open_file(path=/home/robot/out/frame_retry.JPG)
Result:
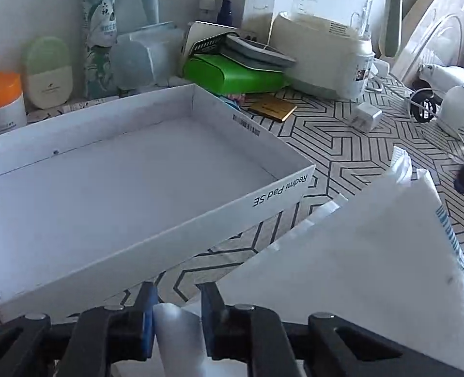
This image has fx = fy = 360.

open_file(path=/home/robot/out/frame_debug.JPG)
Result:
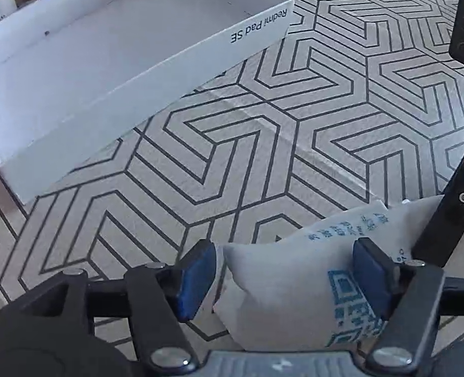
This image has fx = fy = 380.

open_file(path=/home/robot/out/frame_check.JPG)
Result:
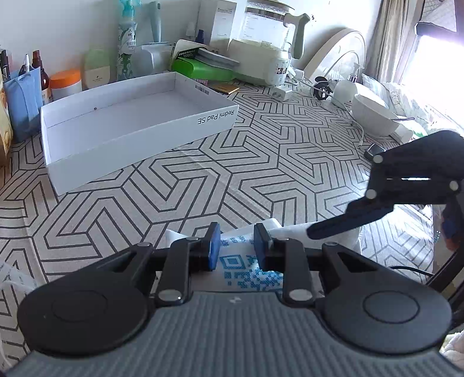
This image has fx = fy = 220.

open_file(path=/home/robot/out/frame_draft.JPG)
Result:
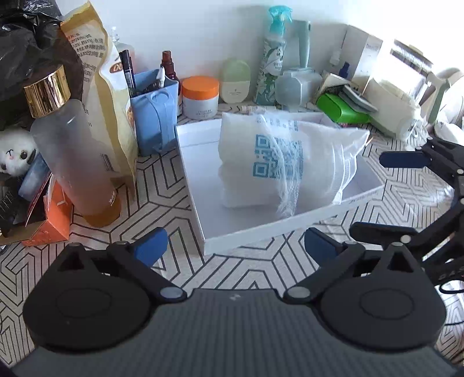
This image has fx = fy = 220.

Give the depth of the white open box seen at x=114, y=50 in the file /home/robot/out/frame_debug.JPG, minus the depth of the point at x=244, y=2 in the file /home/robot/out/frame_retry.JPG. -16.8 cm
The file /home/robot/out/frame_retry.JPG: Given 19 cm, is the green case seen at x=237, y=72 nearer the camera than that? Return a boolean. False
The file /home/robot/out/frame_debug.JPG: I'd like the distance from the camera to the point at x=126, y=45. About 31.3 cm
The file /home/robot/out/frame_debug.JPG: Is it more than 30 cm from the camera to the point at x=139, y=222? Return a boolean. False
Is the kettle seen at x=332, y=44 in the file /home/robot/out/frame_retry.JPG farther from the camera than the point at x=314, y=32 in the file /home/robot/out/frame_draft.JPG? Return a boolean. True
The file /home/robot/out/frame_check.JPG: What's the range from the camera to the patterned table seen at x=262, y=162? About 28.7 cm
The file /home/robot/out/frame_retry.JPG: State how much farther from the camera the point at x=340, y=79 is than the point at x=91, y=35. About 11.8 cm
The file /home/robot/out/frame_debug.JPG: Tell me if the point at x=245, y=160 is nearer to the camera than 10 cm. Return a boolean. False
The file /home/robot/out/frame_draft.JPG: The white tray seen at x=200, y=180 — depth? About 28.6 cm
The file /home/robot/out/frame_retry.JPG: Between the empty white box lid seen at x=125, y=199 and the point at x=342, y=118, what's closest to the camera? The empty white box lid seen at x=125, y=199
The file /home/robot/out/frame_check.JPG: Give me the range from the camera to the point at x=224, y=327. About 4.6 cm
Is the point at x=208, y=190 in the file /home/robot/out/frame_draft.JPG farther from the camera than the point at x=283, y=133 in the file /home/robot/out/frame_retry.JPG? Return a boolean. False
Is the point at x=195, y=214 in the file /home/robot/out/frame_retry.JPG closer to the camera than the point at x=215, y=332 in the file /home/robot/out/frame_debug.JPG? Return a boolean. False
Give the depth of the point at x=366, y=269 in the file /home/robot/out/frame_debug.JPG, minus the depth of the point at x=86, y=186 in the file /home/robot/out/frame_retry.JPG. -17.2 cm
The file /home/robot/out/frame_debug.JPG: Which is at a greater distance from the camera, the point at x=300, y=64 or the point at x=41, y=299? The point at x=300, y=64
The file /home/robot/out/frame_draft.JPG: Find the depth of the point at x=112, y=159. About 20.3 cm
